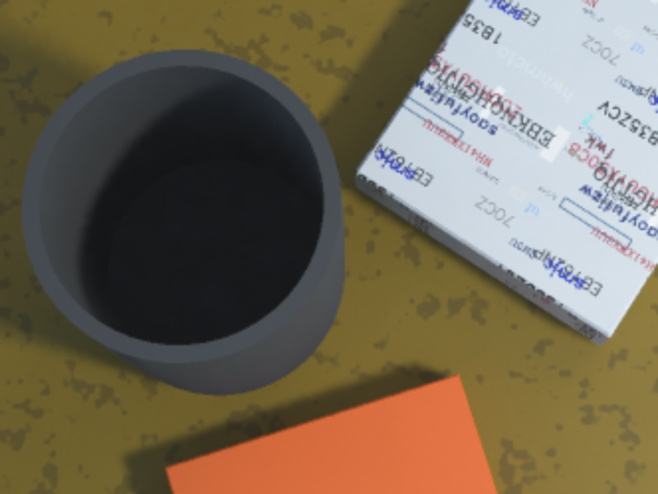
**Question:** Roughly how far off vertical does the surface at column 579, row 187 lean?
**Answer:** 90°.

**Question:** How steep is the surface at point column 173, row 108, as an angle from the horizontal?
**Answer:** 90°.

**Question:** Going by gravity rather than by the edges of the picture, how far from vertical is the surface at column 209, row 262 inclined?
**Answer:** 90°.

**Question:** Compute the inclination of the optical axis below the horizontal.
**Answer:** 80°.

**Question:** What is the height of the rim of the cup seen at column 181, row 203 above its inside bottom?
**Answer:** 88 mm.

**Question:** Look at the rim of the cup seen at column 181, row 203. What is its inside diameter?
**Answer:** 60 mm.

